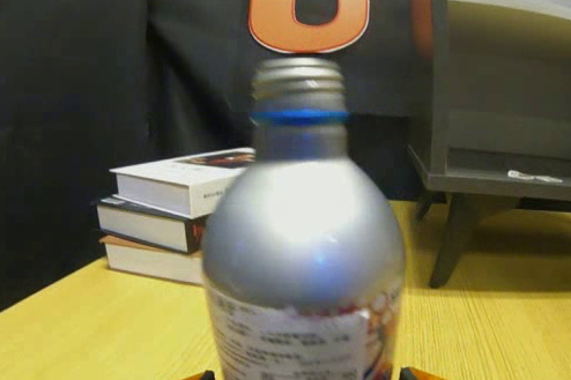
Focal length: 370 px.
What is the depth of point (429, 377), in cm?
12.9
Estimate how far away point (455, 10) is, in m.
0.295
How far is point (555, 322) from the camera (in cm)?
28.6
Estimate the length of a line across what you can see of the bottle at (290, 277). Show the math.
True span ≈ 5.6 cm
Endpoints: (204, 277), (403, 277)
Apparent span = 403 − 204 = 199 px
